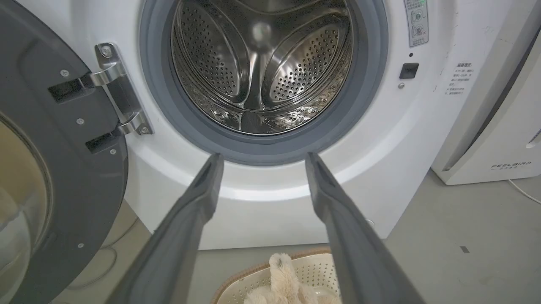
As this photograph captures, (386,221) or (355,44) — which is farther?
(386,221)

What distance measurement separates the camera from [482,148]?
578mm

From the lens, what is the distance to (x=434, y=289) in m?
0.48

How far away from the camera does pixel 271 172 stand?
412mm

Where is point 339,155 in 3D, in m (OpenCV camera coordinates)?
(0.133, 0.017, 0.389)

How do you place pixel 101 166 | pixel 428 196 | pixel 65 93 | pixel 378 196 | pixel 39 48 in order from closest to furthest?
1. pixel 39 48
2. pixel 65 93
3. pixel 101 166
4. pixel 378 196
5. pixel 428 196

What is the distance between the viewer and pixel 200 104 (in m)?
0.43

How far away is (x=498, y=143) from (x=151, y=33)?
0.88 metres

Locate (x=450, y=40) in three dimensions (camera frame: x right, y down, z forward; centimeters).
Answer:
(23.2, -13.5, 25.1)

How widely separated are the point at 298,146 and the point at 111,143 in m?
0.29

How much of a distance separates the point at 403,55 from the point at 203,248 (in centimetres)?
60.7

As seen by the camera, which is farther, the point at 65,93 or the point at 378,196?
the point at 378,196

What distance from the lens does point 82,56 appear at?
0.829 ft

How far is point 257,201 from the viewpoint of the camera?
0.43 metres

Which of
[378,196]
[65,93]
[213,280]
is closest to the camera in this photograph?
[65,93]

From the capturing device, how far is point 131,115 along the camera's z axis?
1.034 feet

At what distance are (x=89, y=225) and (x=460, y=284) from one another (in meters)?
0.80

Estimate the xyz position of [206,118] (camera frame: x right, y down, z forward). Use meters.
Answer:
(-0.125, -0.058, 0.423)

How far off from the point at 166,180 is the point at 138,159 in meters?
0.06

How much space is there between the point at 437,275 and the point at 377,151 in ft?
1.37

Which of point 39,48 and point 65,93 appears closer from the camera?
point 39,48

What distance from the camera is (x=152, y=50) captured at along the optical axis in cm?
26.7

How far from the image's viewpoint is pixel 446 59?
0.868 feet
